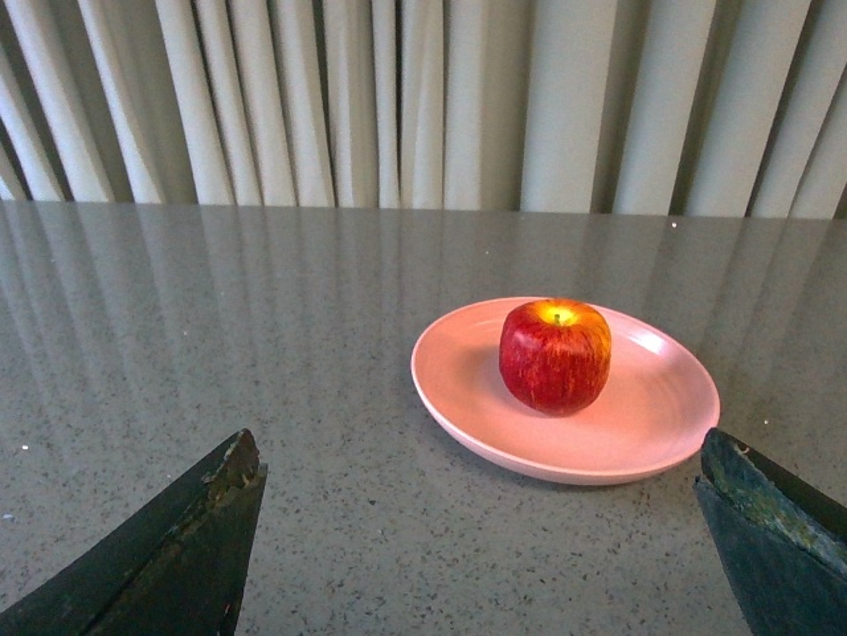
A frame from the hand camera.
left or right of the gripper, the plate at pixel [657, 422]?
Right
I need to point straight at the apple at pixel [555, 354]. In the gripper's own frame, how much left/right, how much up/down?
6.7cm to the right, 9.6cm down
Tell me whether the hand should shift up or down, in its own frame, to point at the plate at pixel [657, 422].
Down
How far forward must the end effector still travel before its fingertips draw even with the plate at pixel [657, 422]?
18.0cm
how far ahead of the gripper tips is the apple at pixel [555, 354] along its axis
17.6cm
